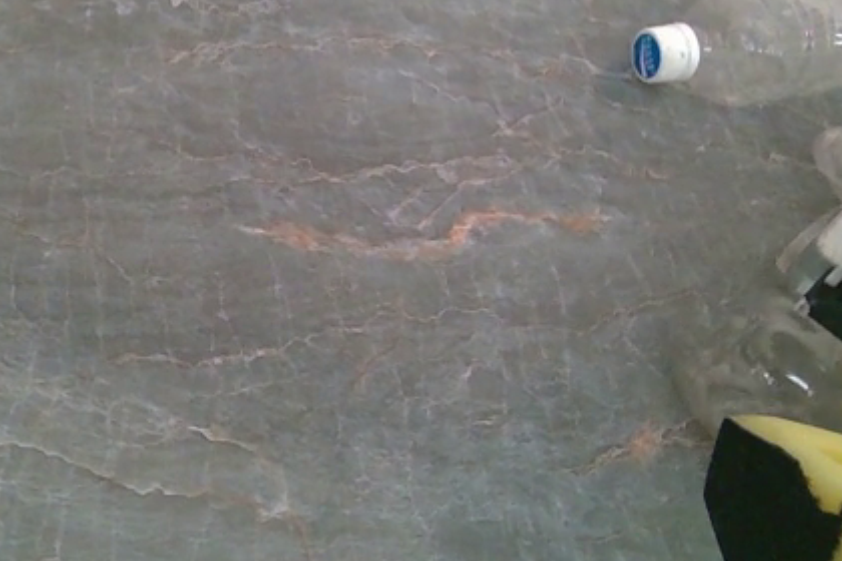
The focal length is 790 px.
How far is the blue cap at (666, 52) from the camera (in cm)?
40.9
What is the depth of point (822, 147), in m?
0.422
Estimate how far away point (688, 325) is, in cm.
35.6
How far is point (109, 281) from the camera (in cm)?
27.9
